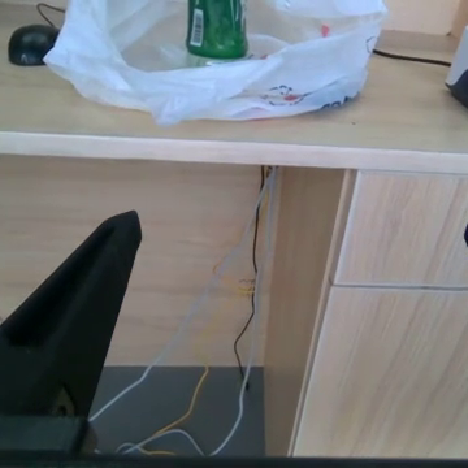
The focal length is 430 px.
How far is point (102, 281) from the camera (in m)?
0.101
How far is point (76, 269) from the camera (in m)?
0.101
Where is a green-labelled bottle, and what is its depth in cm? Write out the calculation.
Location: (216, 38)
Opposite edges: (189, 29), (245, 29)
Apparent span = 245 - 189 = 56 px
True span ~ 5.7 cm
Depth = focal length * true span / apparent span = 430 * 5.7 / 56 = 43.8 cm
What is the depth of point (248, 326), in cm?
108.0
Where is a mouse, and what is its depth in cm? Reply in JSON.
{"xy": [34, 38], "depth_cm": 43.9}
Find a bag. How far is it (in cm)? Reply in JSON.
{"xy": [315, 86], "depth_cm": 35.9}
